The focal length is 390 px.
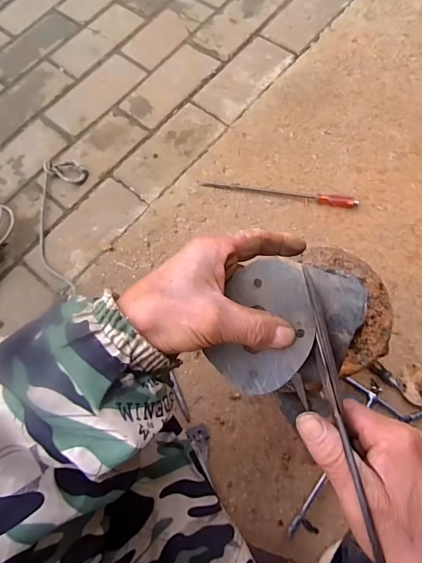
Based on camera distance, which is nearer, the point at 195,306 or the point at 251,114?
the point at 195,306

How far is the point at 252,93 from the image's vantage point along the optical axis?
106.5 centimetres

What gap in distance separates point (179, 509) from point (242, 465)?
1.345 feet

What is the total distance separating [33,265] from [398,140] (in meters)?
0.969

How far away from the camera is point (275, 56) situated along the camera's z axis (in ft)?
3.636

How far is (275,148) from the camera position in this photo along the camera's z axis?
1.005 metres

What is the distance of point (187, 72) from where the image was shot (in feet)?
3.661

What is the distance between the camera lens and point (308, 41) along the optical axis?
3.659ft

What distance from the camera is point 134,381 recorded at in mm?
253

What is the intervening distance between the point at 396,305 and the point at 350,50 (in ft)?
2.467

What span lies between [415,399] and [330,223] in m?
0.416

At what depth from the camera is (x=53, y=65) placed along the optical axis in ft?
3.777

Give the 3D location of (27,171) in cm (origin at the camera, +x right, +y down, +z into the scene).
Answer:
(-50.2, -30.3, 105.6)

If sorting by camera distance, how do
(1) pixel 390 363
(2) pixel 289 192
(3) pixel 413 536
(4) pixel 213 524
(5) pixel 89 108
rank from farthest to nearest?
(5) pixel 89 108 > (2) pixel 289 192 > (1) pixel 390 363 > (4) pixel 213 524 > (3) pixel 413 536

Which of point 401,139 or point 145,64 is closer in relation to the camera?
point 401,139

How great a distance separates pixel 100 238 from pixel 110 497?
75.4cm

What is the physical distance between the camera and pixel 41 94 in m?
1.117

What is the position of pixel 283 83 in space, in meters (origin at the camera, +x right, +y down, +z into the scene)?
(0.203, -0.552, 1.071)

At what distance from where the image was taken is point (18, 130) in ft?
3.570

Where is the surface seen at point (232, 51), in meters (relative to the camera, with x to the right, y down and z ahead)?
(0.064, -0.677, 1.125)

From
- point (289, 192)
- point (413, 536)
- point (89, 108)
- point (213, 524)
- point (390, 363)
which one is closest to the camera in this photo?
point (413, 536)

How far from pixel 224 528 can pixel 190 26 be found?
50.79 inches

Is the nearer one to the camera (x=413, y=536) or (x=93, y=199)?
(x=413, y=536)
